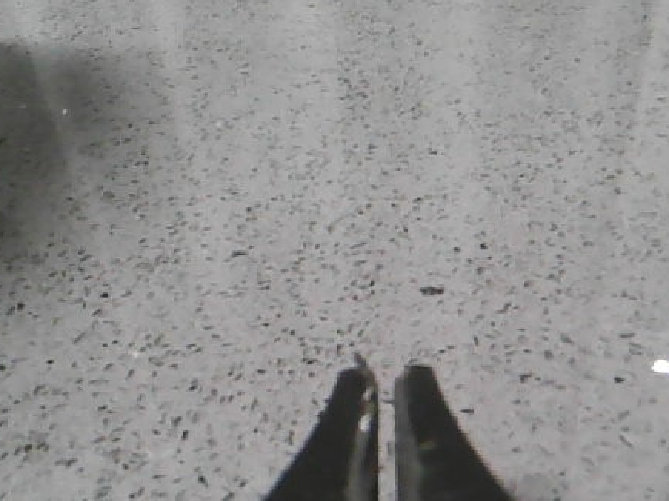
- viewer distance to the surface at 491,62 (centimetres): 28.9
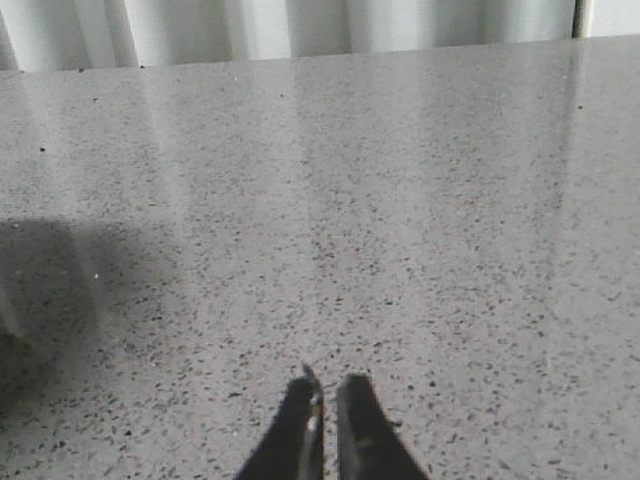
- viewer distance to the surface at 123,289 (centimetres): 28.1
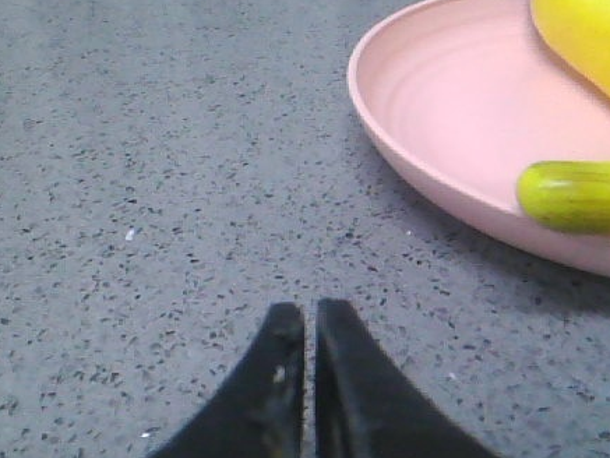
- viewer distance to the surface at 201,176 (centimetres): 24.5
